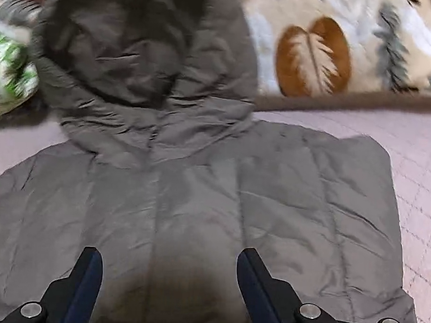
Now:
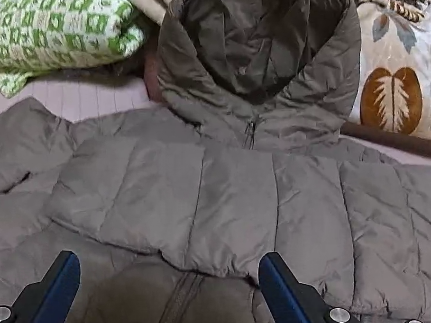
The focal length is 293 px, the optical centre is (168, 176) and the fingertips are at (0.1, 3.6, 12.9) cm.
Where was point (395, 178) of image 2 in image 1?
[309, 167]
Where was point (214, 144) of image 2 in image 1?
[107, 174]
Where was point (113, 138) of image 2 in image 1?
[19, 191]
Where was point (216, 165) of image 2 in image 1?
[98, 203]
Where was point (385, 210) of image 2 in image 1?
[292, 216]
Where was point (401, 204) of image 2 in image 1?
[316, 203]
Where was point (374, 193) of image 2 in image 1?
[278, 196]
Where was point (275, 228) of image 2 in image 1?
[147, 269]
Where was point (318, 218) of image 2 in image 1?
[198, 250]
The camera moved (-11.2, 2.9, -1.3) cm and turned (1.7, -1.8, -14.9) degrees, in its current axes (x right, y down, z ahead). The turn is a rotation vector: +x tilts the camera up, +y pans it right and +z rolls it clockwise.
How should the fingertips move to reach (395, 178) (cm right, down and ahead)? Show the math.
In image 1: (309, 167)
Lens distortion: too large to triangulate
Depth ≈ 23.9 cm
Right of the camera ≈ 23.8 cm
Down from the camera ≈ 0.2 cm
From the fingertips = (right, down, depth) − fingertips = (23.8, 0.2, 23.9) − (0.1, 3.6, 12.9) = (23.7, -3.4, 11.0) cm
Between the fingers? no
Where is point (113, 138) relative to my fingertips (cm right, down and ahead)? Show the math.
In image 1: (19, 191)
Lens distortion: too large to triangulate
Depth ≈ 31.9 cm
Right of the camera ≈ -6.2 cm
Down from the camera ≈ -4.3 cm
From the fingertips = (right, down, depth) − fingertips = (-6.2, -4.3, 31.9) − (0.1, 3.6, 12.9) = (-6.3, -7.9, 19.0) cm
Between the fingers? no
